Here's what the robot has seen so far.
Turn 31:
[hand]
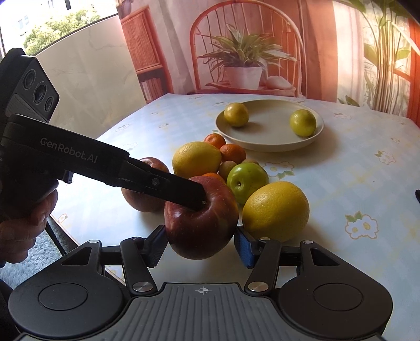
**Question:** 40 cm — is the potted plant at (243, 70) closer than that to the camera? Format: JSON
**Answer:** {"result": false}

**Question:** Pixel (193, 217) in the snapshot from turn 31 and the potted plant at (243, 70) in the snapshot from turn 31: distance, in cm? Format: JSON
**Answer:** {"result_cm": 63.3}

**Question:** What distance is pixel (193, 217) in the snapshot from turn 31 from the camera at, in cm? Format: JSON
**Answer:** {"result_cm": 11.9}

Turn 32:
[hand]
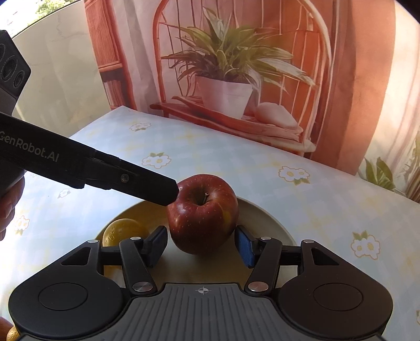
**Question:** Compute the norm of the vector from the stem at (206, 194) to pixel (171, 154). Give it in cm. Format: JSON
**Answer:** {"result_cm": 16.6}

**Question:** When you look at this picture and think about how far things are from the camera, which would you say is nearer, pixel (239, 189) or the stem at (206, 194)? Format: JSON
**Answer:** {"result": "stem at (206, 194)"}

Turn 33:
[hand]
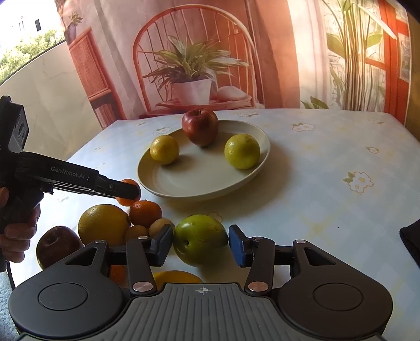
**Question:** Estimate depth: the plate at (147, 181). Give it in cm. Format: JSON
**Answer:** {"result_cm": 26.6}

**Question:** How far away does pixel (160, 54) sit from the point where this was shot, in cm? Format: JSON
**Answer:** {"result_cm": 50.9}

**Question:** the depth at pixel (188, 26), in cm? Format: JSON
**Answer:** {"result_cm": 42.0}

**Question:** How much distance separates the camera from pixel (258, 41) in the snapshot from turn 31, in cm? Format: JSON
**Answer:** {"result_cm": 48.0}

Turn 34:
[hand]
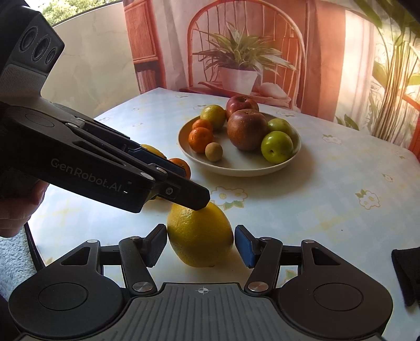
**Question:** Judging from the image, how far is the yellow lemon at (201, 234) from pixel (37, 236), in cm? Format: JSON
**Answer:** {"result_cm": 25.7}

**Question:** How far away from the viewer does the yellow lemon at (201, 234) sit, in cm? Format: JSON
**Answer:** {"result_cm": 12.5}

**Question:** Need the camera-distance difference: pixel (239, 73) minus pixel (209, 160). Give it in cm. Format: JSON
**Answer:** {"result_cm": 26.7}

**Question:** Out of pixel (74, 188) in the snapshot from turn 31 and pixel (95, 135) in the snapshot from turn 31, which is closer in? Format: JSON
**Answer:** {"result": "pixel (74, 188) in the snapshot from turn 31"}

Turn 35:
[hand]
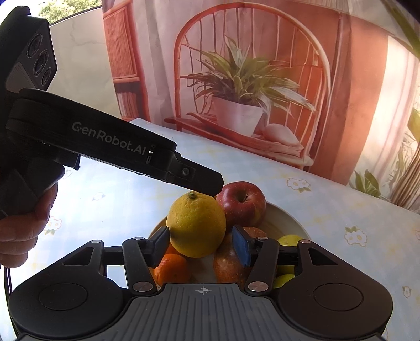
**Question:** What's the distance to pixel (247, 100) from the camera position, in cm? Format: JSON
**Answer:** {"result_cm": 42.1}

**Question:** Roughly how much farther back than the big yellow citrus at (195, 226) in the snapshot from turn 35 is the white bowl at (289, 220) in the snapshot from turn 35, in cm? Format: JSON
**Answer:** {"result_cm": 8.5}

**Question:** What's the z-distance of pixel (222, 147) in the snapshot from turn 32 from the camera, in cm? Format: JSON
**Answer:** {"result_cm": 30.3}

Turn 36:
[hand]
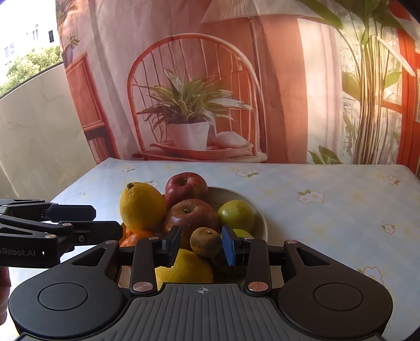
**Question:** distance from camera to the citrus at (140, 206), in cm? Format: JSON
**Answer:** {"result_cm": 19.6}

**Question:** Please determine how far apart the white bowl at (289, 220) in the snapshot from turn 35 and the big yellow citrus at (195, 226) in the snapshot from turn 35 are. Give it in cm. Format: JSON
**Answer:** {"result_cm": 14.3}

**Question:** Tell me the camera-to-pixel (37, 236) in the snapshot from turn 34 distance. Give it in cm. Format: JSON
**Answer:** {"result_cm": 20.3}

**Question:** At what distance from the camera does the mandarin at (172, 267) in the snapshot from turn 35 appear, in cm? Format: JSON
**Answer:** {"result_cm": 17.5}

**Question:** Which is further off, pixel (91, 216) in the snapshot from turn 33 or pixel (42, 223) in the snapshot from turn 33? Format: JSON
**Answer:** {"result": "pixel (42, 223) in the snapshot from turn 33"}

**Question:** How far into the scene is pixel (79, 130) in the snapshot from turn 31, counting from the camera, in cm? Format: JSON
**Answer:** {"result_cm": 94.2}

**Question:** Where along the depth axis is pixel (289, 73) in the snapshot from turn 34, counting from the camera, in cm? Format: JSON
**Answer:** {"result_cm": 45.9}

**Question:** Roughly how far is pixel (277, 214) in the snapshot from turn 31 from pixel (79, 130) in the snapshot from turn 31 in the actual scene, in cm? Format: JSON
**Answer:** {"result_cm": 115.2}

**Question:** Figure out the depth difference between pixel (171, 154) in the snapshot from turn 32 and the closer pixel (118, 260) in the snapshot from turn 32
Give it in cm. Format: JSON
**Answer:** {"result_cm": 21.3}

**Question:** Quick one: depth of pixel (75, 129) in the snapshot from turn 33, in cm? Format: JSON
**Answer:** {"result_cm": 89.6}

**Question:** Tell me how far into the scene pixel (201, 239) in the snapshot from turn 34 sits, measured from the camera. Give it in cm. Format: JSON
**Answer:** {"result_cm": 12.5}

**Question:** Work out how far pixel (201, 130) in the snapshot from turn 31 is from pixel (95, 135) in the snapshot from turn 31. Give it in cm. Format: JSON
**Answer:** {"result_cm": 91.0}

